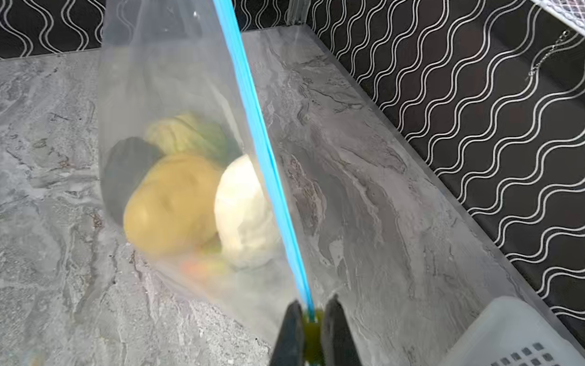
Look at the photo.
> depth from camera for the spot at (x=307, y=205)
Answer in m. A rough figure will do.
0.46 m
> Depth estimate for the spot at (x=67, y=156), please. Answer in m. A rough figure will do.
0.43 m
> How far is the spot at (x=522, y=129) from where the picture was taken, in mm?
422 mm
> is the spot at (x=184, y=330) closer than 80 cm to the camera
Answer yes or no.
yes
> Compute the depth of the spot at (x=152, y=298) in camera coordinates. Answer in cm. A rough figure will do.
36 cm
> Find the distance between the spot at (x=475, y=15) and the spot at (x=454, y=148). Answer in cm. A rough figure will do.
20 cm
